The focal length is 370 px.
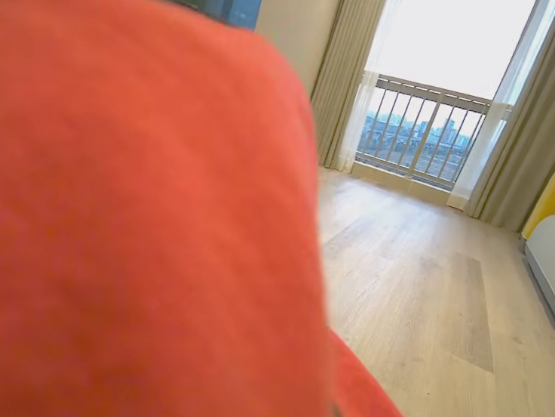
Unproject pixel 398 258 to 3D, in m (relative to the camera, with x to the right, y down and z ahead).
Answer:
(0.580, 0.244, 1.873)

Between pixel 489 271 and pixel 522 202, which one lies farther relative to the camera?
pixel 522 202

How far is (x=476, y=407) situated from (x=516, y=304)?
93.8cm

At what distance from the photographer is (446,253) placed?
7.089ft

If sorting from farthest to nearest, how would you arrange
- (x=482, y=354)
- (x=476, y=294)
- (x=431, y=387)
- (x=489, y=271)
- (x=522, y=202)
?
(x=522, y=202), (x=489, y=271), (x=476, y=294), (x=482, y=354), (x=431, y=387)

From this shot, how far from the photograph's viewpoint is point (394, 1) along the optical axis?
3.370 metres

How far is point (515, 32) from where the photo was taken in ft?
10.260

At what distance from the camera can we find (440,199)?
347.9cm

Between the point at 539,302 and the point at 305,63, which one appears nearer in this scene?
the point at 539,302

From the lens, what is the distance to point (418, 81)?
3.480 metres

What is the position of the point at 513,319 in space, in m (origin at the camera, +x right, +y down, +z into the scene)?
(0.961, 0.452, 1.600)

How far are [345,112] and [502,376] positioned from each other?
280.7 centimetres

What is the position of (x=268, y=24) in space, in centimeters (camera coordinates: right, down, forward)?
(-6.2, -125.1, 256.3)

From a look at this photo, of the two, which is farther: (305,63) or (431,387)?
(305,63)

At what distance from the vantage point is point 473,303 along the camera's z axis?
1628 millimetres

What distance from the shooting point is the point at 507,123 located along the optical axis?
10.411 feet

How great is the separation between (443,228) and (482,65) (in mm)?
1555

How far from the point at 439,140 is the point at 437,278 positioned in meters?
2.045

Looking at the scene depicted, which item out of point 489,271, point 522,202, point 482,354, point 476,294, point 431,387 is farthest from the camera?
point 522,202

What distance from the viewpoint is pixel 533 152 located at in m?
3.131

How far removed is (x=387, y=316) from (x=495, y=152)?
252.4 cm

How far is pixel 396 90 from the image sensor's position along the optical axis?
11.657 feet

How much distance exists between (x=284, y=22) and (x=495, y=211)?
90.64 inches
